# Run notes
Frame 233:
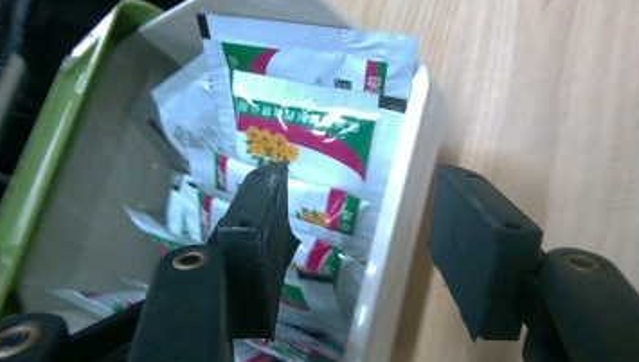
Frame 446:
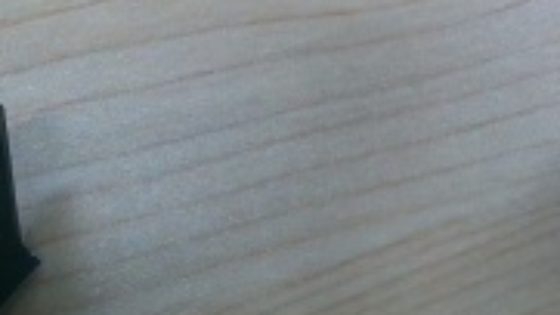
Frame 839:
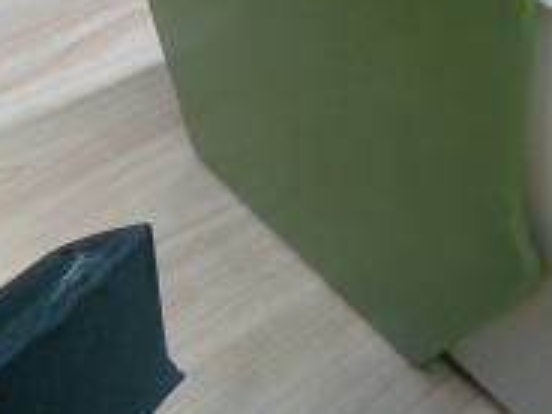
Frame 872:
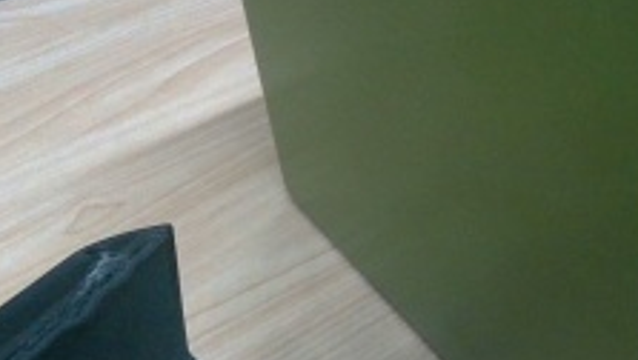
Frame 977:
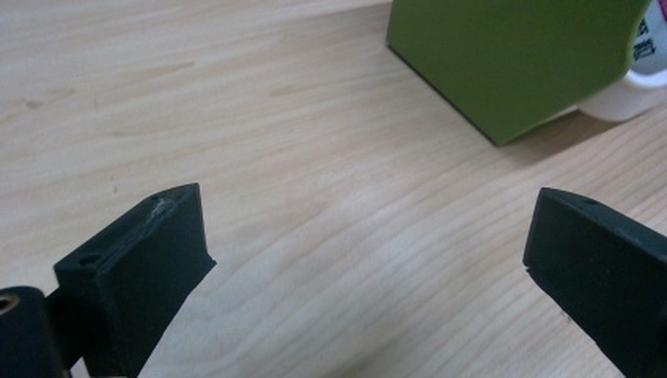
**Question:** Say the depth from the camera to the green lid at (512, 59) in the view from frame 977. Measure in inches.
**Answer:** 6.5

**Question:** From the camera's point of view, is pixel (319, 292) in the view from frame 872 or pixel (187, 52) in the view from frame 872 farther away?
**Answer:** pixel (187, 52) in the view from frame 872

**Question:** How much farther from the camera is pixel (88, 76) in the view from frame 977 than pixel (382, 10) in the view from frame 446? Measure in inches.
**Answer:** 4.0

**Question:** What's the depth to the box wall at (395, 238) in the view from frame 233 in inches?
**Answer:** 4.8

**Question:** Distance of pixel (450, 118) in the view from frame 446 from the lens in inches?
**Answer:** 4.2

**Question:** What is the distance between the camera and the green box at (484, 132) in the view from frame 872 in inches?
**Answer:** 4.2

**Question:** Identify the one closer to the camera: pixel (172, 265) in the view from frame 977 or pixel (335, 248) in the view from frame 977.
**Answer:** pixel (172, 265) in the view from frame 977

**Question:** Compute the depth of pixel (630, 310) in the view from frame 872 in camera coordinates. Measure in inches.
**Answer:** 3.6

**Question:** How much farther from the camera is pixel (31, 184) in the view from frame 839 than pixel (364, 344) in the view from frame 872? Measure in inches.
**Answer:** 2.5

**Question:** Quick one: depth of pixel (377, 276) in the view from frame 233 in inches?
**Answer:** 4.7

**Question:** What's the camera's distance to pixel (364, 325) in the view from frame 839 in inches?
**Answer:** 7.3

